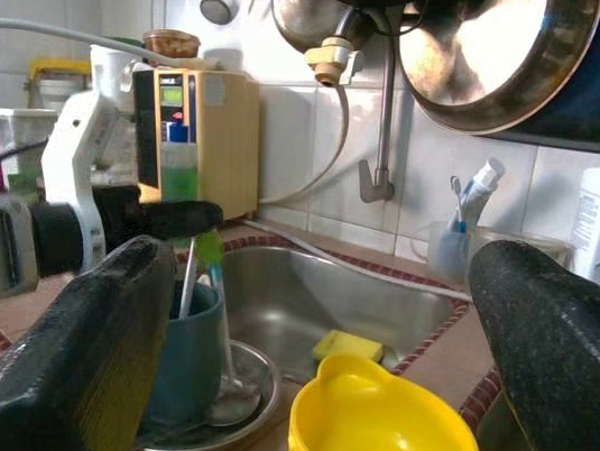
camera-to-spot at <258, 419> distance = 32.0 centimeters
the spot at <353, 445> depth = 30.0 centimeters
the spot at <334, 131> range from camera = 82.5 centimeters
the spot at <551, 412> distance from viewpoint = 6.9 centimeters
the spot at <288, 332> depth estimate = 80.4 centimeters
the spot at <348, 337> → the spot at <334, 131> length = 36.4 centimeters
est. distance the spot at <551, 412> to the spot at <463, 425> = 23.2 centimeters
